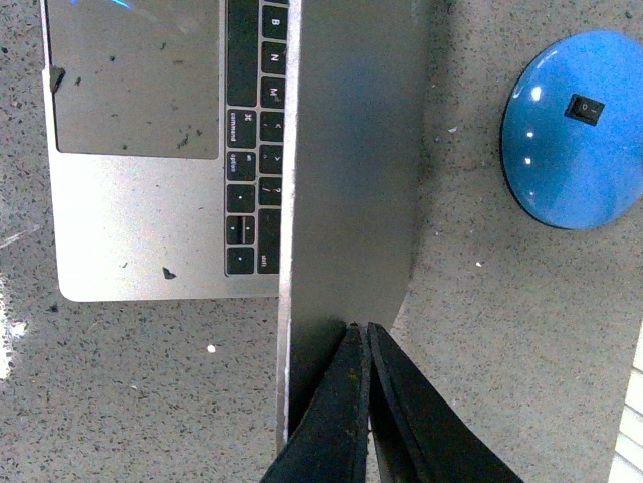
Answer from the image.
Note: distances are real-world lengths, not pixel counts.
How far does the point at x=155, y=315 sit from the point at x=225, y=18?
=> 17.9 cm
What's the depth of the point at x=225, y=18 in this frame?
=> 22.1 cm
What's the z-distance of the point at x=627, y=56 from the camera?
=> 27.5 cm
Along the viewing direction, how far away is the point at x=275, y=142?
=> 24.0 cm
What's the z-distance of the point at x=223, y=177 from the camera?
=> 23.6 cm
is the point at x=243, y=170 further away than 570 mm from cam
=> no
